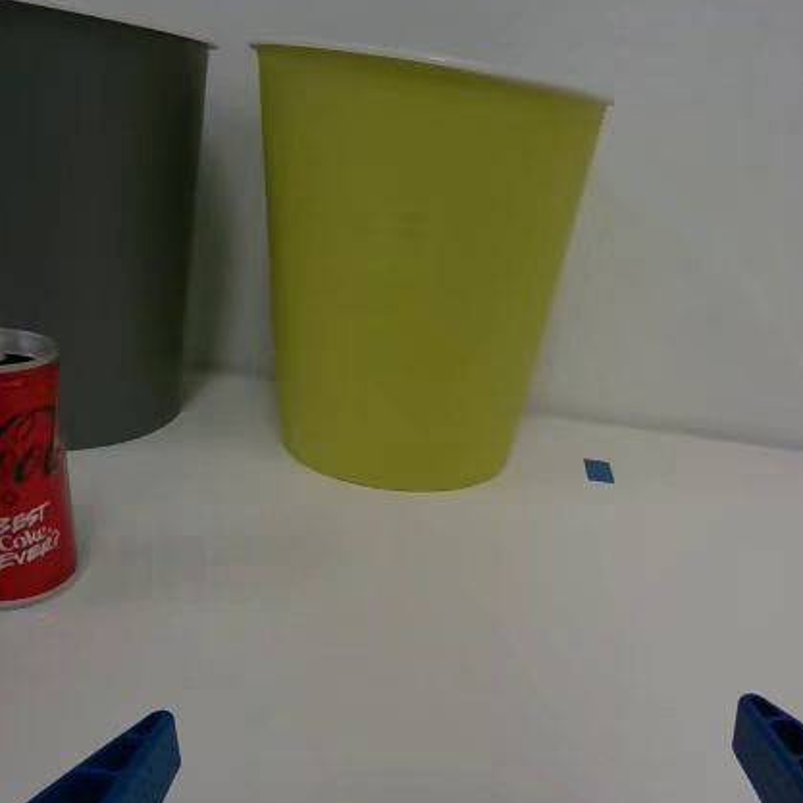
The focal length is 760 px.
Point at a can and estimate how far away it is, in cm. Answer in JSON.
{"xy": [31, 472], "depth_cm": 28.8}
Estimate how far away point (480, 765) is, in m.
0.271
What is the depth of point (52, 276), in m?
0.394
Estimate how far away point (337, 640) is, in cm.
32.3
